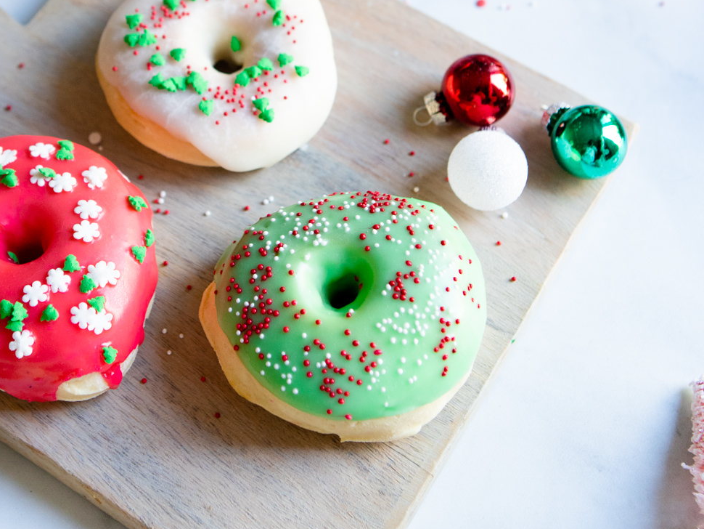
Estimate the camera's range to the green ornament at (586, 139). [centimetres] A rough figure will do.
56
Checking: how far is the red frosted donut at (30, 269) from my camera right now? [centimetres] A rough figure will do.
52
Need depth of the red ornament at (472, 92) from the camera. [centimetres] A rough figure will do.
56
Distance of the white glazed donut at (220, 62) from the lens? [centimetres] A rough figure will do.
59
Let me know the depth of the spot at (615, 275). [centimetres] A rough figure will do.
58
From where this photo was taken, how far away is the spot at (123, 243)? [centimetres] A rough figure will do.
53
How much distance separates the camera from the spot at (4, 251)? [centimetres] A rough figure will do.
54
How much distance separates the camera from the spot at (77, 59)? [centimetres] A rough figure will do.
60
